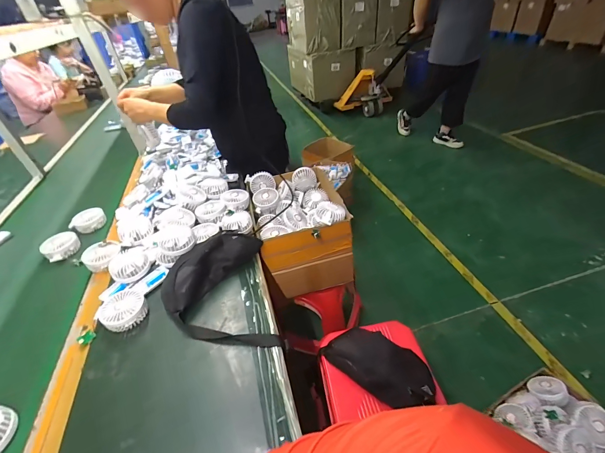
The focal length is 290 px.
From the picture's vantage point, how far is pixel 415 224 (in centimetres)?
175.3

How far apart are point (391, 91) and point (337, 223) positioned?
7.488 ft

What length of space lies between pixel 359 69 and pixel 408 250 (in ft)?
5.957

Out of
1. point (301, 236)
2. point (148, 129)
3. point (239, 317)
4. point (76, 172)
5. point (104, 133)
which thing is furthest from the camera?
point (104, 133)

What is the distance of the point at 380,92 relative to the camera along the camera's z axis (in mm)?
2522

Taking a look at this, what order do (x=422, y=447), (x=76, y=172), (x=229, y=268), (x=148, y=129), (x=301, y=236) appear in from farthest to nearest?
(x=76, y=172) → (x=148, y=129) → (x=301, y=236) → (x=229, y=268) → (x=422, y=447)

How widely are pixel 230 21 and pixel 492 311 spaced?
1484 mm

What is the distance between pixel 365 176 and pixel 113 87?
58.84 inches

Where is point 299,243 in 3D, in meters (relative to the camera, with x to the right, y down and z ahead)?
(-0.009, 0.046, 0.802)

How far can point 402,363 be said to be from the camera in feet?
2.342

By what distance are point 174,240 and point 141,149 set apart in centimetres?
80.8

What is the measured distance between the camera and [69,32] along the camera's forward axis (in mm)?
925

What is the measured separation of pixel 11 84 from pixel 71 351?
226.0 centimetres

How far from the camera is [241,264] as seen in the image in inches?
28.41

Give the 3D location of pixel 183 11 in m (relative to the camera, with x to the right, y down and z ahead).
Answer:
(-0.303, -0.550, 0.738)

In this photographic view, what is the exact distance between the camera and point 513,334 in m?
1.237

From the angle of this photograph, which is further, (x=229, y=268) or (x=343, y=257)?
(x=343, y=257)

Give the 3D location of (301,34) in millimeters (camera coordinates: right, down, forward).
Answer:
(-11, -1657, 2486)

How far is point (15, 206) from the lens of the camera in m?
1.058

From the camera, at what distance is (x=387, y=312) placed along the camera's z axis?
1.394 meters

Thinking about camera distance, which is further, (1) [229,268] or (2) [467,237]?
(2) [467,237]

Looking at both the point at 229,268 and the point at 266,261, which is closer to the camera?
the point at 229,268

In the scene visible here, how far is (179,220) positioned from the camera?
808 millimetres
